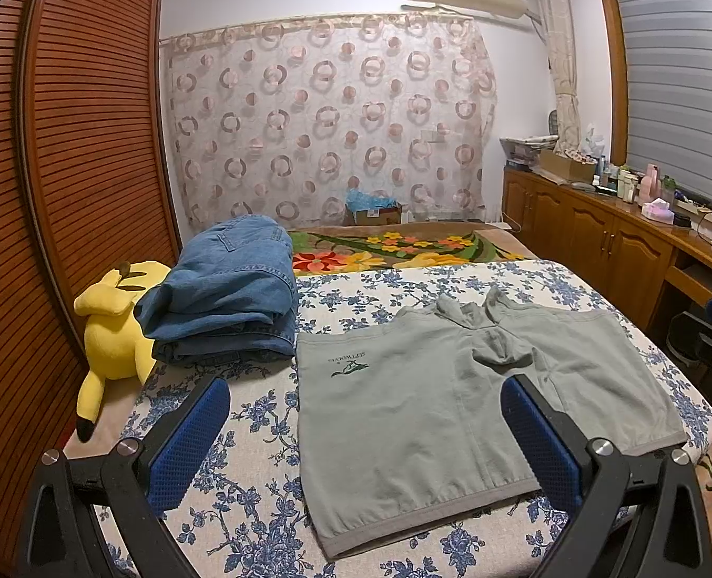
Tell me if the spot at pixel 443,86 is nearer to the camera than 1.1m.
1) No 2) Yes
1)
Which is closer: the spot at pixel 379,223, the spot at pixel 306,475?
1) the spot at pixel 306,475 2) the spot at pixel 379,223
1)
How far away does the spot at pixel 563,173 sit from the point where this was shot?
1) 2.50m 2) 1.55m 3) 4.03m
2)
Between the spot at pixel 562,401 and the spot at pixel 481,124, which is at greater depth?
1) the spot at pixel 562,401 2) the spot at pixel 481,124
2)
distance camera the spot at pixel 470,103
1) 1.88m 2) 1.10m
1)
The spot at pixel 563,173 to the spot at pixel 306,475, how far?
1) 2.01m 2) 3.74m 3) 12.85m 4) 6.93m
1)
